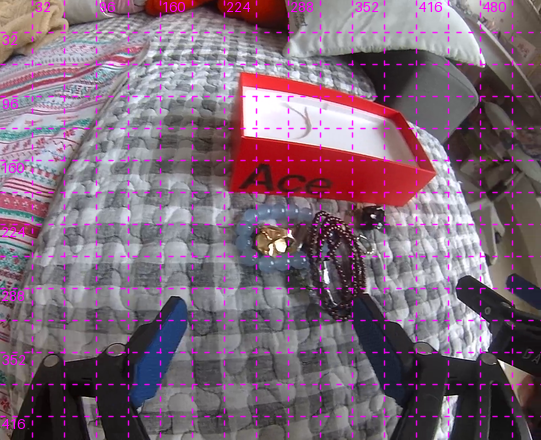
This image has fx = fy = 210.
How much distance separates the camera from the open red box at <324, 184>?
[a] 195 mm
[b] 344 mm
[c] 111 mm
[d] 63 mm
[a] 195 mm
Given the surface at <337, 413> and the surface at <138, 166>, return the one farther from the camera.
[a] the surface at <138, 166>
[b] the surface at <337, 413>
[a] the surface at <138, 166>
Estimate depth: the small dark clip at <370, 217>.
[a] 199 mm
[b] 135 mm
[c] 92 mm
[a] 199 mm
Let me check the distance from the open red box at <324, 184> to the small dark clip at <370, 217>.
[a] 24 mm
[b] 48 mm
[b] 48 mm
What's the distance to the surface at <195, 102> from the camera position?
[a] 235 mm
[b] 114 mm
[a] 235 mm
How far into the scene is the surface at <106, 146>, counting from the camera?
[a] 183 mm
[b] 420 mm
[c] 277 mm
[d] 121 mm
[a] 183 mm
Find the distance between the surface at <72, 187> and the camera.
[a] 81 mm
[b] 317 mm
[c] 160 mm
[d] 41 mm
[c] 160 mm
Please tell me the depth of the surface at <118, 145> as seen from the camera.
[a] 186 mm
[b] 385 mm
[a] 186 mm
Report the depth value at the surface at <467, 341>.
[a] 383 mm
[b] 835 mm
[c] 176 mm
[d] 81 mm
[c] 176 mm
